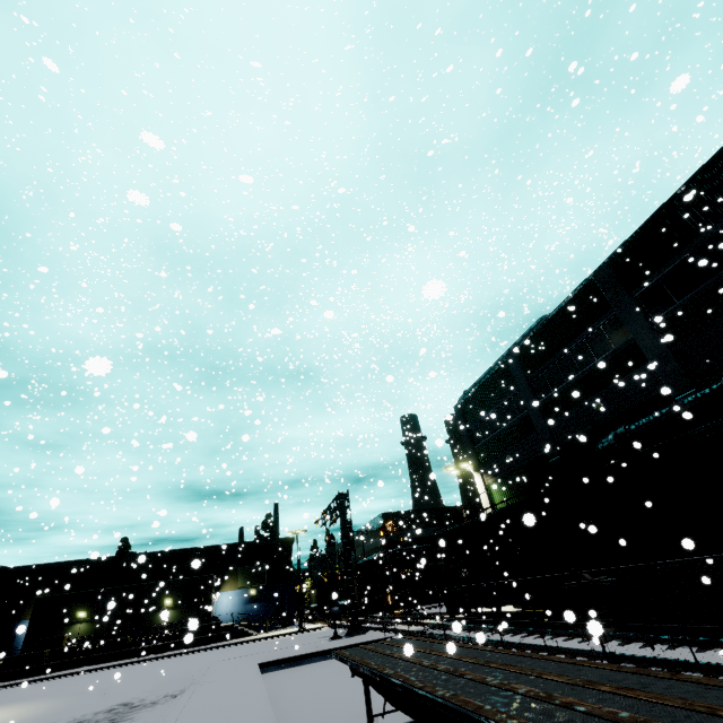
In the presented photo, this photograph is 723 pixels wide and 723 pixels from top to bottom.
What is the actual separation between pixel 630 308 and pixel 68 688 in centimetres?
3977

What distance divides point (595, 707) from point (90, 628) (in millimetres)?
51471

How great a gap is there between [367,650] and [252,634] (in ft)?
130

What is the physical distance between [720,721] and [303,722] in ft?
36.5

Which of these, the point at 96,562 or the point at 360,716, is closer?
the point at 360,716

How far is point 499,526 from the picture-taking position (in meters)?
18.5

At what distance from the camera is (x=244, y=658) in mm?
21484

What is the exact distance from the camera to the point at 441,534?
78.4 ft

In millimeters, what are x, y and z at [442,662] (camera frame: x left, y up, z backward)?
(-1322, -4929, -5918)

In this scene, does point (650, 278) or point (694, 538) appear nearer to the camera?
point (694, 538)

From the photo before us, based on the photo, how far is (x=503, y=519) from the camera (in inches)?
720

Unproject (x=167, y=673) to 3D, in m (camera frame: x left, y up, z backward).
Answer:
(11.98, -19.32, -22.36)

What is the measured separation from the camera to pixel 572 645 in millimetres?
11547

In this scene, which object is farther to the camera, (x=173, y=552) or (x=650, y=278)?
(x=173, y=552)

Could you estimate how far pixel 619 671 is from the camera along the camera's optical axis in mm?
4039

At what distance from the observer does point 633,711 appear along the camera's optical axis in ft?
9.88

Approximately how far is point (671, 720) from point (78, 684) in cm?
3617

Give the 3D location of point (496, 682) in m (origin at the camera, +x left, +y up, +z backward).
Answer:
(-1.61, -3.84, -4.32)

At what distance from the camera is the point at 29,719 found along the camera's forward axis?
15.2 meters

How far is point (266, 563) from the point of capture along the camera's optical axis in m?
51.4

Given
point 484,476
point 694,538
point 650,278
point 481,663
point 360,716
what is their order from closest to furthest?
point 481,663 < point 360,716 < point 694,538 < point 650,278 < point 484,476

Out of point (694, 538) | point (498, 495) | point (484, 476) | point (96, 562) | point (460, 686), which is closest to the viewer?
point (460, 686)

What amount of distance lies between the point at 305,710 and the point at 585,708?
1150 cm
